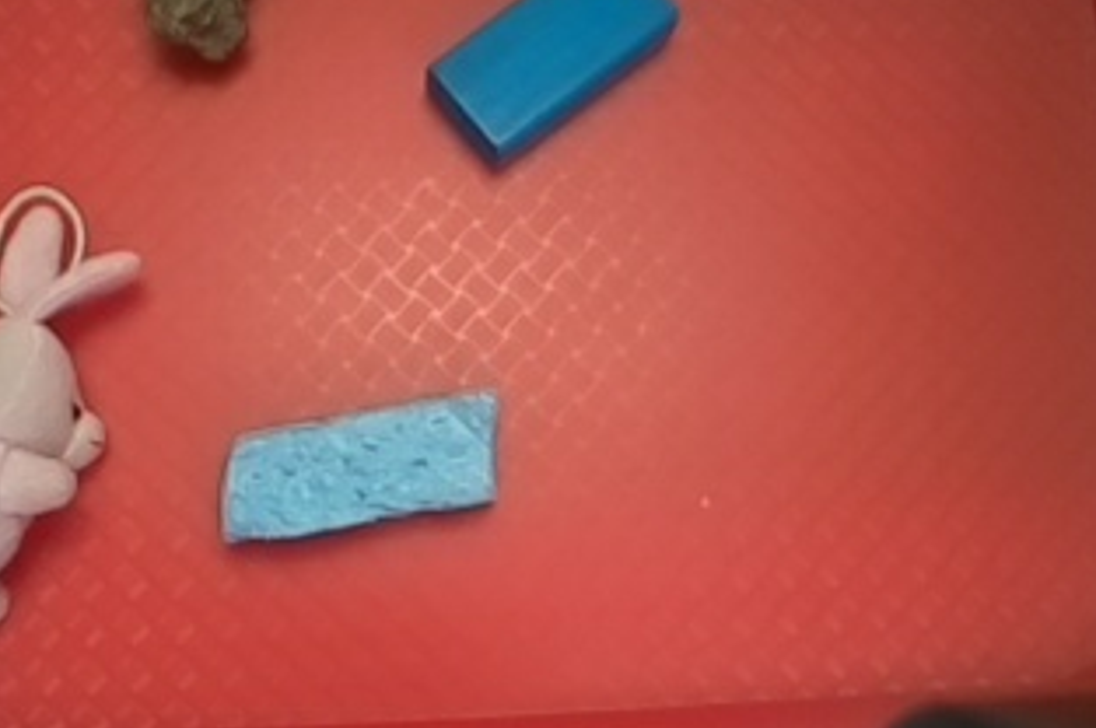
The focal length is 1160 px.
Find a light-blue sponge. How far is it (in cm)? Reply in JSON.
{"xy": [362, 467], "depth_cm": 27.0}
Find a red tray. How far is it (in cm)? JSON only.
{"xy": [922, 495], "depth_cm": 29.3}
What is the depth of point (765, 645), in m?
0.289
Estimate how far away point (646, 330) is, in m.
0.295
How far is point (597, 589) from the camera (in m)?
0.289
